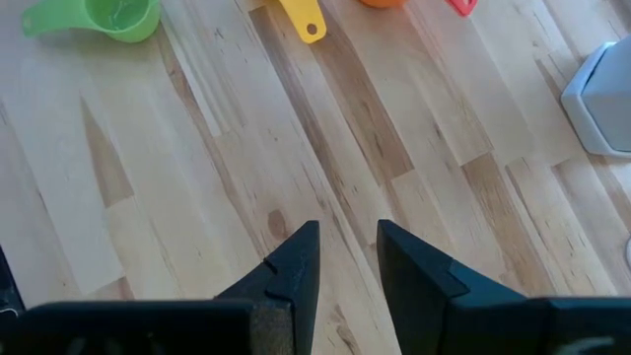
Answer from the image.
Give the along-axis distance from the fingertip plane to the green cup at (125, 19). 26.9 centimetres
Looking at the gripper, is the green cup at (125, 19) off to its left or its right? Left
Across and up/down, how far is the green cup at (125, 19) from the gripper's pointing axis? Left 21.5 centimetres / up 9.5 centimetres
